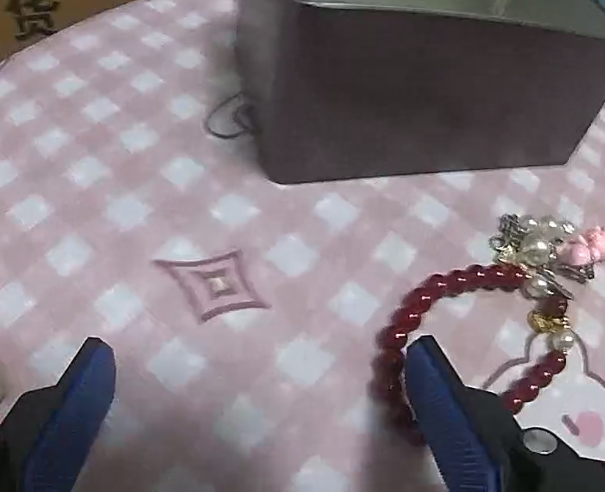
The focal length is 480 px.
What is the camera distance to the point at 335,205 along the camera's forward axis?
164 mm

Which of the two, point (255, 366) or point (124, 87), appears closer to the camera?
point (255, 366)

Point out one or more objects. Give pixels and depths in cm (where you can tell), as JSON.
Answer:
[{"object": "open grey metal tin", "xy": [420, 101], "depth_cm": 14.5}, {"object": "pink checked tablecloth", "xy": [122, 245], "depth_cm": 14.2}, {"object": "dark red bead bracelet", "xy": [452, 290]}]

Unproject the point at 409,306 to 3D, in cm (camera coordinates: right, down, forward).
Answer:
(3.2, 1.8, 14.1)

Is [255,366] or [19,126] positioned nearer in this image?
[255,366]

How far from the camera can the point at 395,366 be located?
5.20 inches

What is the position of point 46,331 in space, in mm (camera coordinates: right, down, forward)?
(-72, 25, 122)

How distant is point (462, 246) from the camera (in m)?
0.162

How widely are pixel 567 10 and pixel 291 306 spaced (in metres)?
0.179

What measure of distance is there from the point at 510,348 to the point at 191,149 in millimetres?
128

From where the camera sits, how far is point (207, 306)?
0.136m

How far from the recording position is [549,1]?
0.613 ft

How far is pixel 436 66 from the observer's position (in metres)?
0.134

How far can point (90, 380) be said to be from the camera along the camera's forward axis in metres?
0.096

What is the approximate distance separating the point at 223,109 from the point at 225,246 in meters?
0.065

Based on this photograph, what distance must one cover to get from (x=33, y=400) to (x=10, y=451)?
0.051 ft

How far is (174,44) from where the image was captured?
0.205 meters
